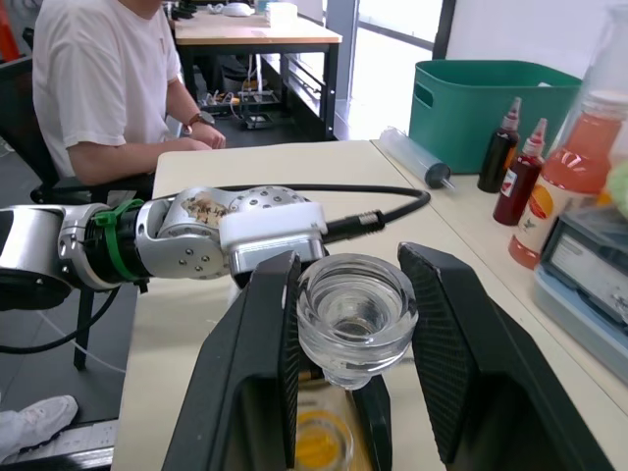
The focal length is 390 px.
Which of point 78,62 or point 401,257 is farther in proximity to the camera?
point 78,62

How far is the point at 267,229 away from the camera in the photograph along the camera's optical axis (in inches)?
7.42

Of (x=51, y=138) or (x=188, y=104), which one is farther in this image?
(x=188, y=104)

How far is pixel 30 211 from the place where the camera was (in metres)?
0.277

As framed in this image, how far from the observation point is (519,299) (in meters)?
0.422

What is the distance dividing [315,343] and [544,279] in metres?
0.394

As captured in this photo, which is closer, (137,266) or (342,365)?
(342,365)

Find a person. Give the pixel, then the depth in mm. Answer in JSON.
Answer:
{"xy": [108, 78], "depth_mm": 793}

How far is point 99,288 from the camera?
288 mm

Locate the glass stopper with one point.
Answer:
(354, 315)

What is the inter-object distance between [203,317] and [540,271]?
352 mm

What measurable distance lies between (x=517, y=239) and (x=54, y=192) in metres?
0.934

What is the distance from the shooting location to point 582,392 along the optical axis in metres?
0.329

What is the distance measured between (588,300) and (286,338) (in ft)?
1.348

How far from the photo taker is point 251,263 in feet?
0.594

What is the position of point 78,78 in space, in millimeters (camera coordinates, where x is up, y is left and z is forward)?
(304, 469, 761)

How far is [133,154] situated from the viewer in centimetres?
84.4

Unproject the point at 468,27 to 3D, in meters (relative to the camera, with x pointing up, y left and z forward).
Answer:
(0.559, -0.426, 1.056)

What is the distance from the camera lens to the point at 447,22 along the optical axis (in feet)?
3.696
